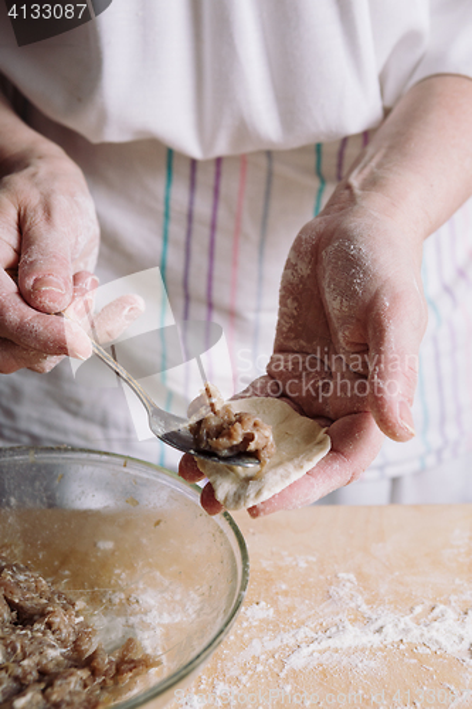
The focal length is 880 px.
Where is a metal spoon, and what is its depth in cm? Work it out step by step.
Location: (169, 421)
Endpoints: (91, 342), (250, 467)
Apparent size = √((250 - 91)² + (467 - 342)²) = 202 px
Actual size ≈ 10.0 cm
Depth = focal length · actual size / apparent size = 880 · 10.0 / 202 = 43.6 cm
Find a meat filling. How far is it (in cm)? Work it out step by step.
Location: (233, 434)
Endpoints: (190, 426), (274, 443)
Apparent size = √((274 - 190)² + (443 - 426)²) = 86 px
Actual size ≈ 4.1 cm
Depth = focal length · actual size / apparent size = 880 · 4.1 / 86 = 42.0 cm
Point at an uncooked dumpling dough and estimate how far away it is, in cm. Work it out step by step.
Location: (279, 465)
Endpoints: (218, 501), (311, 419)
Apparent size = √((311 - 218)² + (501 - 419)²) = 124 px
Actual size ≈ 6.0 cm
Depth = focal length · actual size / apparent size = 880 · 6.0 / 124 = 42.6 cm
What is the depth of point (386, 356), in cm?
38.8
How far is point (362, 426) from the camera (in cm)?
42.8
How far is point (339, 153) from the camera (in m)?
0.58
